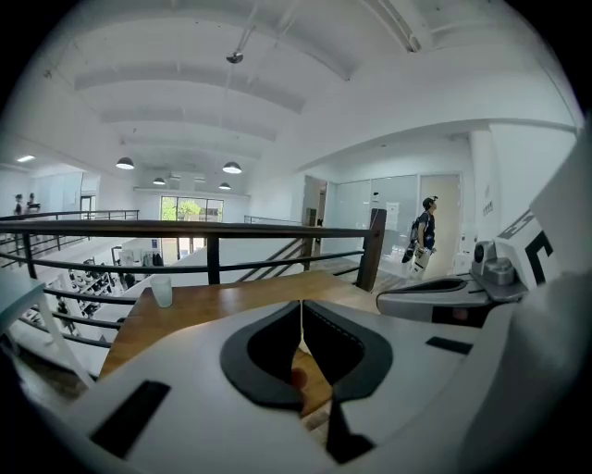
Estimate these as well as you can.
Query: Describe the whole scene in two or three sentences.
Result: A wide-angle view from an upper level shows a bright, white-walled room with an arched ceiling and hanging dome lamps. In the foreground, black gripper jaws on a pale device sit above a wooden table with a cup on it, next to a dark railing. A person stands on the right near glass panels, and a lower floor can be seen past the railing on the left.
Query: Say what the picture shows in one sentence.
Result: The picture shows a fisheye view from a gripper over a wooden table beside a railing, in a large white interior with a person standing in the background.
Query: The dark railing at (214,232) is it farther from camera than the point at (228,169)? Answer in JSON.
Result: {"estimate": false}
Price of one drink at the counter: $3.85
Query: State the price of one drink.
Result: $3.85
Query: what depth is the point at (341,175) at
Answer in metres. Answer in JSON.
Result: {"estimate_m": 4.29}
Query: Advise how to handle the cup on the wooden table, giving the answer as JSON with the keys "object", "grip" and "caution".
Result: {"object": "cup", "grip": "close the jaws gently around its sides", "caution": "keep it upright and away from the railing so it does not fall to the lower floor"}
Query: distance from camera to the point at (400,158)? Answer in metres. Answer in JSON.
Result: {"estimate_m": 2.78}
